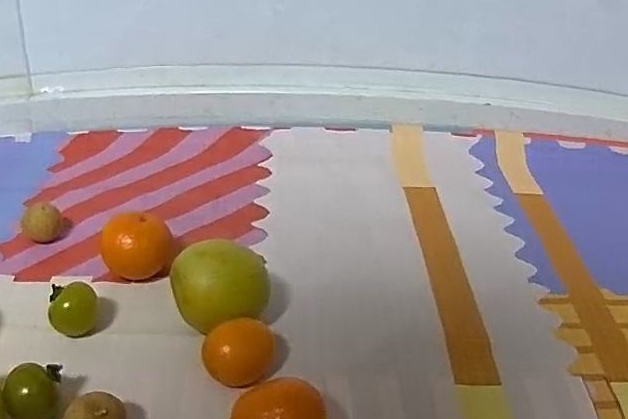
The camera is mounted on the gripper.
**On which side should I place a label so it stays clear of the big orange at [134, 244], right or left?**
right

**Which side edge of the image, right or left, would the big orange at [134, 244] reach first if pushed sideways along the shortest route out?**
left

